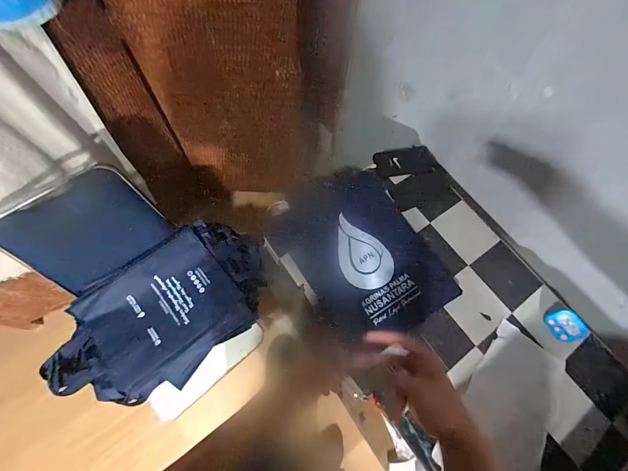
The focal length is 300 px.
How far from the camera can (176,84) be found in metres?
1.111

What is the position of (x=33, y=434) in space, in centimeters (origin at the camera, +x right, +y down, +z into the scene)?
(-132.5, 93.8, 140.3)

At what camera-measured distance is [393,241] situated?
2.492ft

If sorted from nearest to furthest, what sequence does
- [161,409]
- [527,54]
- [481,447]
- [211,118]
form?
[481,447] < [527,54] < [161,409] < [211,118]

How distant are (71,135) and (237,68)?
24.34 inches

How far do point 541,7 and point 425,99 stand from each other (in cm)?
37.3

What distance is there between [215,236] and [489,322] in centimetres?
86.1

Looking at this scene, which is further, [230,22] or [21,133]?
[230,22]

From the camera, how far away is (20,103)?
0.697 m

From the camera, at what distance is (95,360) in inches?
33.57

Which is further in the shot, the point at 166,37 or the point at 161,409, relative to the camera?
the point at 166,37

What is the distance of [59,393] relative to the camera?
30.69 inches

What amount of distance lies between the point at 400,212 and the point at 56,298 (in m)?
1.463

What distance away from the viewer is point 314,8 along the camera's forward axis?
3.439 ft

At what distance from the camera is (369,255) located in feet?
2.378

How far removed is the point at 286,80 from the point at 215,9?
1.065 feet

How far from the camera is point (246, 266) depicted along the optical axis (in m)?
1.026

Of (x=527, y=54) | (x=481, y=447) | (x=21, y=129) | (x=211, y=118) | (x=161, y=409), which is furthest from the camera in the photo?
(x=211, y=118)

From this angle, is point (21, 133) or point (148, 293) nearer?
point (21, 133)

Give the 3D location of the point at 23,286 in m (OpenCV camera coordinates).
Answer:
(-1.088, 0.193, 1.112)

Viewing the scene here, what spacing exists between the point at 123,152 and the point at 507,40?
46.23 inches

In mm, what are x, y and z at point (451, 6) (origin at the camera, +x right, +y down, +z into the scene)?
(331, -550, 716)

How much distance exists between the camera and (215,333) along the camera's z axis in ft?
3.102
